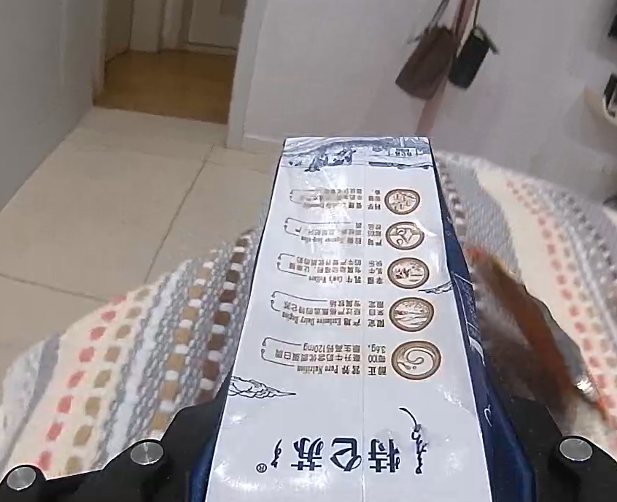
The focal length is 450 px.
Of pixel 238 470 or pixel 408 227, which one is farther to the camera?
pixel 408 227

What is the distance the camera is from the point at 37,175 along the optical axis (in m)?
1.489

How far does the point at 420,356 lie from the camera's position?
91 mm

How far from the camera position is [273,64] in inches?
63.19

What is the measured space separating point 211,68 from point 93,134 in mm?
1067

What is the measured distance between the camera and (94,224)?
135.1 centimetres

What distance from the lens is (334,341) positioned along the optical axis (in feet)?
0.320

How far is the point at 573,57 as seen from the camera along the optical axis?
1433 mm

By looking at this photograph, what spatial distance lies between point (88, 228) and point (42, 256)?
187 mm

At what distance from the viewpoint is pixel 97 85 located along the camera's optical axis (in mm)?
1986

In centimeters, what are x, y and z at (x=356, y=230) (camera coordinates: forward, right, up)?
(12.1, 1.3, 0.6)

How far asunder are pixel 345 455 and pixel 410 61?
4.506ft

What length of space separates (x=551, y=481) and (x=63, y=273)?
134.1 centimetres

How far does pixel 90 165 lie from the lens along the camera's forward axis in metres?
1.586

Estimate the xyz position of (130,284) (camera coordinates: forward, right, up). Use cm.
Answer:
(119.9, -50.5, -9.2)

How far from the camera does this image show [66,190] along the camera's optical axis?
1.453 meters

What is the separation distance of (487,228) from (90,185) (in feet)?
5.070

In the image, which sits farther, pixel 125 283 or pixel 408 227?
pixel 125 283

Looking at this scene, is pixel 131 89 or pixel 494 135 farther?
pixel 131 89

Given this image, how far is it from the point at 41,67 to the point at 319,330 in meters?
1.749

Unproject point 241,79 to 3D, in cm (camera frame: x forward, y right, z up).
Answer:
(165.5, -27.6, 66.4)

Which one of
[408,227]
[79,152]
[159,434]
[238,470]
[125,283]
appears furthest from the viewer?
[79,152]

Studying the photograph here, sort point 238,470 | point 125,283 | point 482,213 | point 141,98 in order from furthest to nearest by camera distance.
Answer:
1. point 141,98
2. point 125,283
3. point 482,213
4. point 238,470
